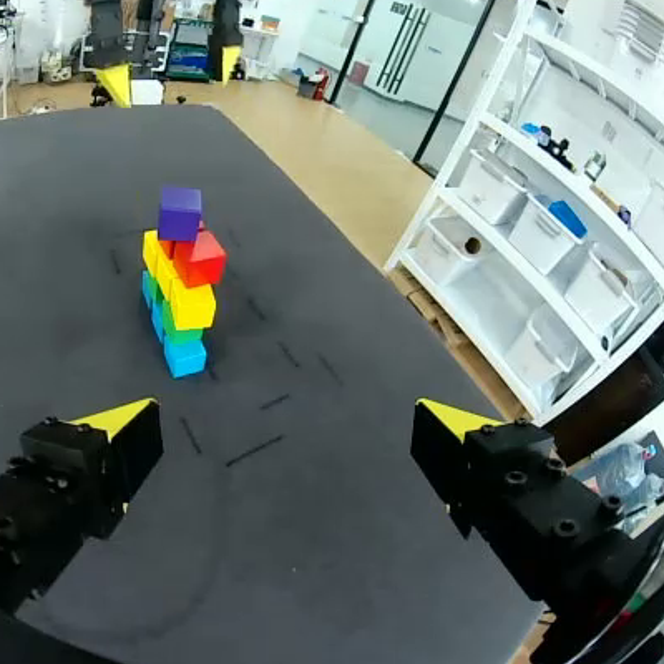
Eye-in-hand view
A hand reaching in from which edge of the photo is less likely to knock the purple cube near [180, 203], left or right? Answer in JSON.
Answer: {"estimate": "right"}
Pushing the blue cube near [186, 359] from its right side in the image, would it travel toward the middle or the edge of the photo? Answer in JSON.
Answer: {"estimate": "the edge"}
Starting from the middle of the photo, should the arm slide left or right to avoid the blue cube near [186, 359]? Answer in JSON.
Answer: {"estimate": "right"}
